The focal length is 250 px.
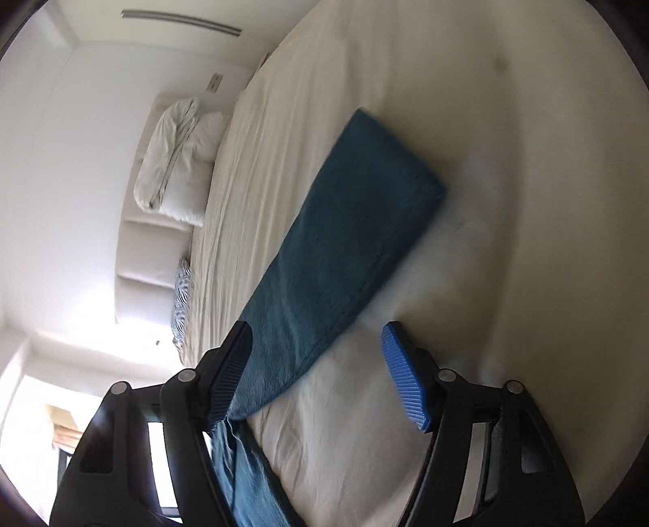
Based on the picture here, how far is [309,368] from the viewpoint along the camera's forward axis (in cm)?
16.7

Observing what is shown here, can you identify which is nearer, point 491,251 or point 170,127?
point 491,251

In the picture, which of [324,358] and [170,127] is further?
[170,127]

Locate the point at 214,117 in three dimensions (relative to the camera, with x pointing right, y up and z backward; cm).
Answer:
(-50.3, 70.0, -99.9)

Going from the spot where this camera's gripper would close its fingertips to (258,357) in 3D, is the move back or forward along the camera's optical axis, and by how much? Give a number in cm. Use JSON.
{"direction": "forward", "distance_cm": 8.8}

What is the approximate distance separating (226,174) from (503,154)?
687 mm

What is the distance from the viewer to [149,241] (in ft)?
5.066

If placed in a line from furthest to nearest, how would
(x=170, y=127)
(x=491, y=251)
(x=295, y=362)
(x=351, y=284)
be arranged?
(x=170, y=127) → (x=295, y=362) → (x=351, y=284) → (x=491, y=251)

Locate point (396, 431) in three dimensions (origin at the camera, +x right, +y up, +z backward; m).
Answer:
(0.036, -0.079, -0.096)

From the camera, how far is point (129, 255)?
150.6 cm

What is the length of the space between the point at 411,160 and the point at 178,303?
1782 mm

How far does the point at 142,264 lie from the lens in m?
1.563

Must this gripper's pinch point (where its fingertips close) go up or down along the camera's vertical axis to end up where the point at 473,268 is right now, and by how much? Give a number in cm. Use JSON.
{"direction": "up", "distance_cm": 3.4}

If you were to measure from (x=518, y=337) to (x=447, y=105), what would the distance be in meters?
0.109

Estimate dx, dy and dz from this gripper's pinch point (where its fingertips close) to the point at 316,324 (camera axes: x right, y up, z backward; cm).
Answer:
(-0.3, -0.3, -2.9)

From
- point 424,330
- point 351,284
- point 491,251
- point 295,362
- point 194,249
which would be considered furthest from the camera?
point 194,249

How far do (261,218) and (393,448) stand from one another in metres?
0.266

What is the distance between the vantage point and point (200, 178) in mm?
1049

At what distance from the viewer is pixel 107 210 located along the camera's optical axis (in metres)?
1.408

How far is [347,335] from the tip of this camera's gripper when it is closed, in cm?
2.0

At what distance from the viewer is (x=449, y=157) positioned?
0.314 ft

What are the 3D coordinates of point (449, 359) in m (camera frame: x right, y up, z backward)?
(0.052, -0.038, -0.086)

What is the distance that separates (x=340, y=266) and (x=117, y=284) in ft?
6.971

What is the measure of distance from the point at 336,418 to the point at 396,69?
0.753ft

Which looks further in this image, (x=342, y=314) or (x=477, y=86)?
(x=342, y=314)

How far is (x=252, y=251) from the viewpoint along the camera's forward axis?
307mm

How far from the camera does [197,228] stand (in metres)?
1.425
